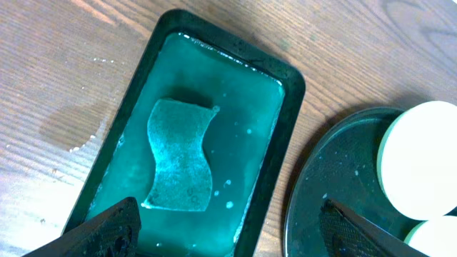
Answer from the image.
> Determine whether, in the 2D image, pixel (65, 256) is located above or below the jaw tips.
below
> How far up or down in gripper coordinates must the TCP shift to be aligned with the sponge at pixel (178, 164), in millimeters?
71 down
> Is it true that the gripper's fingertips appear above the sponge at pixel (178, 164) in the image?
no
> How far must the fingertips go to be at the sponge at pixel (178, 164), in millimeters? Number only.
161
